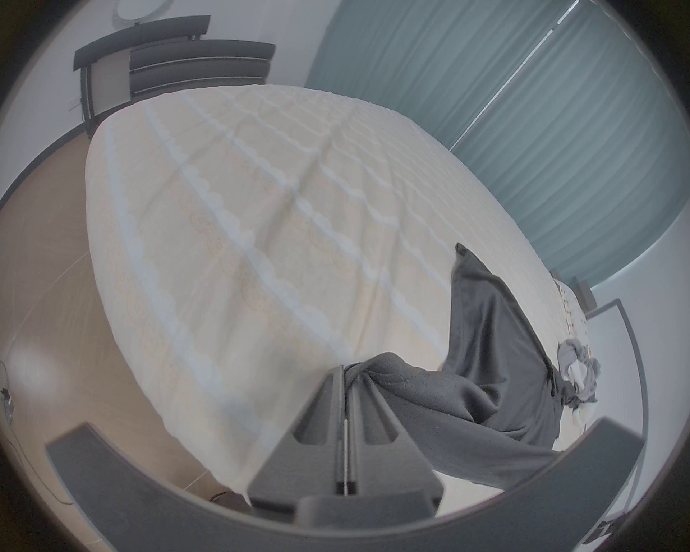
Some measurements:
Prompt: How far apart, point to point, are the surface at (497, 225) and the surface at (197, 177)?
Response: roughly 79.5 cm

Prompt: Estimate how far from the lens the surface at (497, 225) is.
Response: Estimated at 53.4 cm.

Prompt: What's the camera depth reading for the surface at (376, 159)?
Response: I'd say 30.9 cm.

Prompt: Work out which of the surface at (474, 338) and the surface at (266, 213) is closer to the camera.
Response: The surface at (266, 213) is closer.

